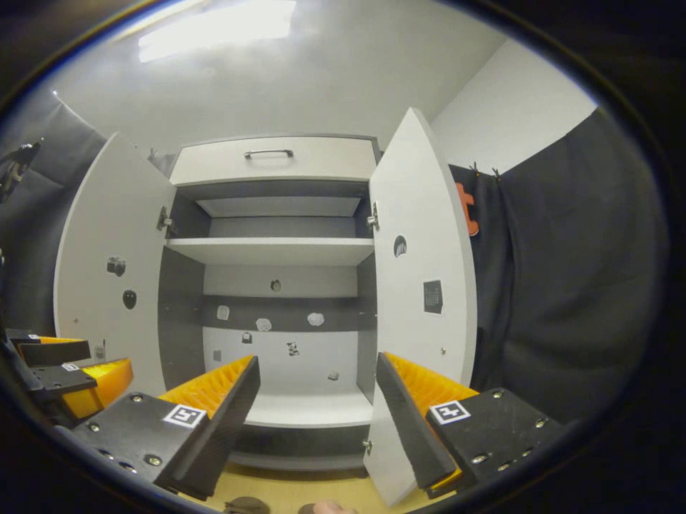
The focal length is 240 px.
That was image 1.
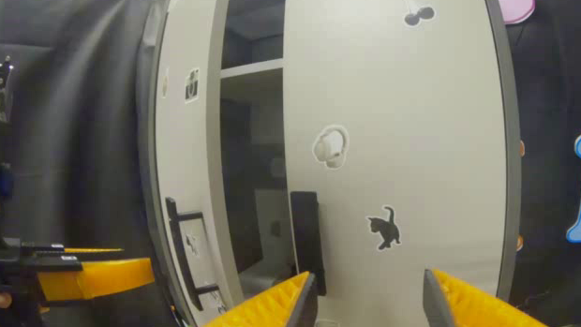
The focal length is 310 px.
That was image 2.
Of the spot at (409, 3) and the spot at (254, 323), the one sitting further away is the spot at (409, 3).
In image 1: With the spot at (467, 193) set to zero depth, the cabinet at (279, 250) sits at -40.1 cm.
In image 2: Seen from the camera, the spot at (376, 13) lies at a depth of 30.7 cm.
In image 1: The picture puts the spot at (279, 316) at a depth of 65.4 cm.
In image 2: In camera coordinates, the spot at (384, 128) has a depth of 31.1 cm.
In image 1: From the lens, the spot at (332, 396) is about 53.0 cm away.
